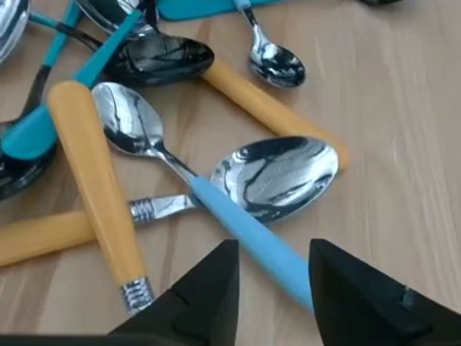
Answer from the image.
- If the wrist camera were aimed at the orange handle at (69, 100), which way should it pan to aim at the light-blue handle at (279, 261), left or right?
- right
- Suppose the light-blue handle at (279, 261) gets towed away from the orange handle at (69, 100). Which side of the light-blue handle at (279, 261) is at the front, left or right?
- right
